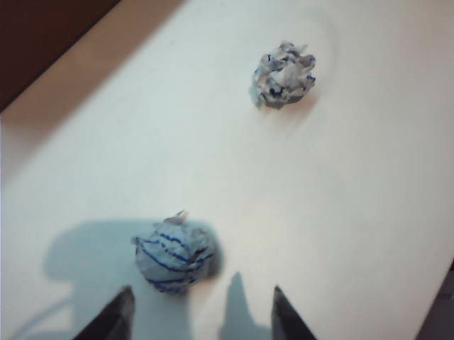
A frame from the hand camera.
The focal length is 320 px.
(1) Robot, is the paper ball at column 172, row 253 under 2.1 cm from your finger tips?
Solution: no
